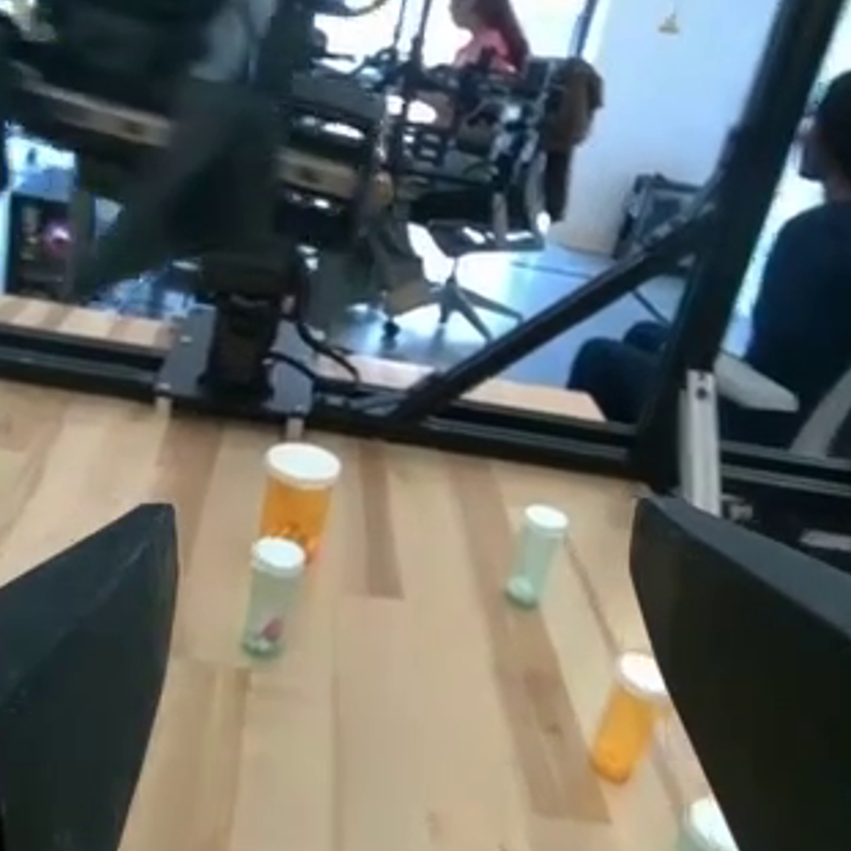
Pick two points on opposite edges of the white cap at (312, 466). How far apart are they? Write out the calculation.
Actual size ~ 4.5 cm
Edges: (269, 466), (340, 466)
Size in the image = 340 - 269 = 71 px
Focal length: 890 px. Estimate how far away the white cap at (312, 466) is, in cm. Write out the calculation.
Depth = focal length * actual size / size in the image = 890 * 4.5 / 71 = 56.4 cm
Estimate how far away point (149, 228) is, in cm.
26.3
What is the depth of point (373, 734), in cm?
44.0
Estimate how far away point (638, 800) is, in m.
0.43
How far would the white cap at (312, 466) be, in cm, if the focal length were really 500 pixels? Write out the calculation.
Depth = focal length * actual size / size in the image = 500 * 4.5 / 71 = 31.7 cm
